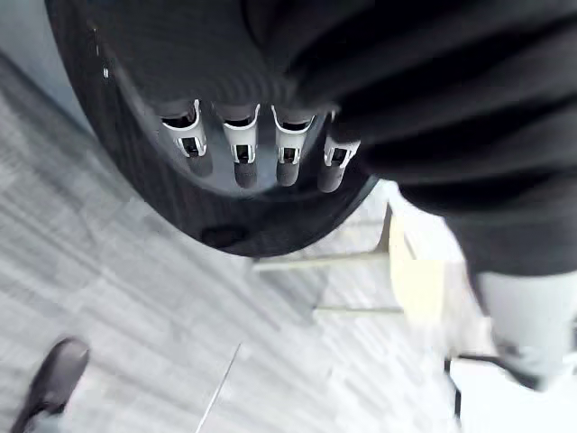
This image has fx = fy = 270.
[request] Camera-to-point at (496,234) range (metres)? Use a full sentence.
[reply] From the lens, the point at (496,234) is about 0.113 m away.
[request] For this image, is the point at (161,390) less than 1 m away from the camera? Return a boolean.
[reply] True
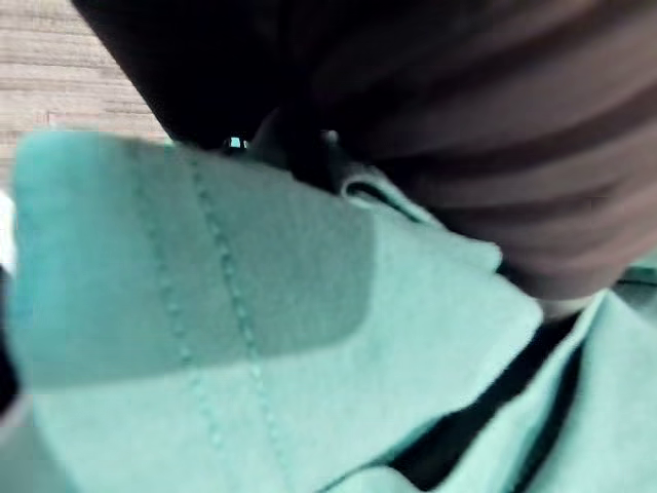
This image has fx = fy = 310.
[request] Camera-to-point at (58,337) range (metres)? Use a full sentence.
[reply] From the lens, the point at (58,337) is about 0.038 m away.
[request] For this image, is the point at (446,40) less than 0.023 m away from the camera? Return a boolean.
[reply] False
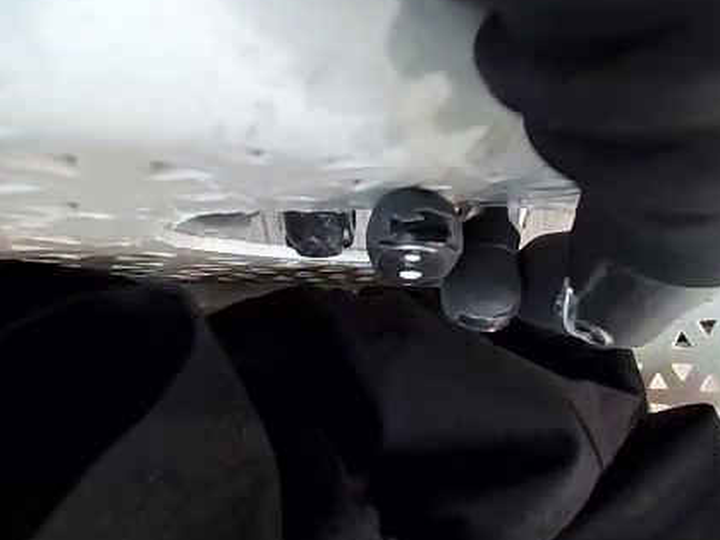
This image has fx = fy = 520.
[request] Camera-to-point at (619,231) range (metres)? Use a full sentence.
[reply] From the lens, the point at (619,231) is about 0.070 m away.
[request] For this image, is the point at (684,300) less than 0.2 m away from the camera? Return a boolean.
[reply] True
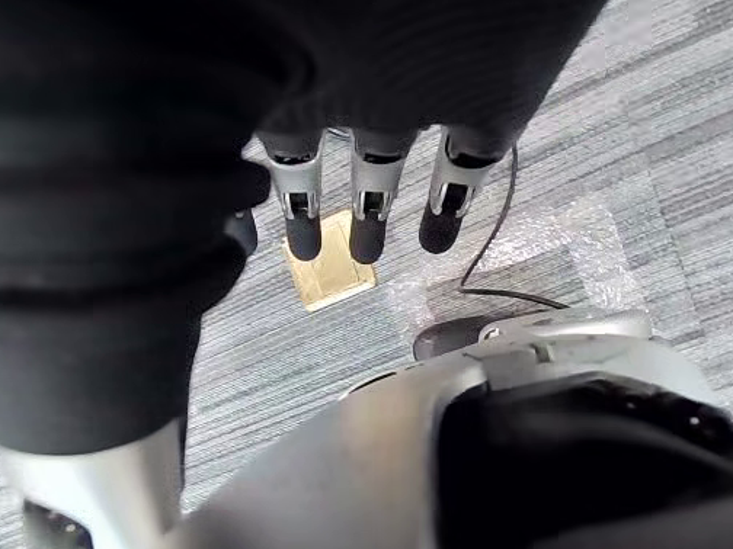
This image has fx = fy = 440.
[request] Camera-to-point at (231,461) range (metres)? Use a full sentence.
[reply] From the lens, the point at (231,461) is about 0.635 m away.
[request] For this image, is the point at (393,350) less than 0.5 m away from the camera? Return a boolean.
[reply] False
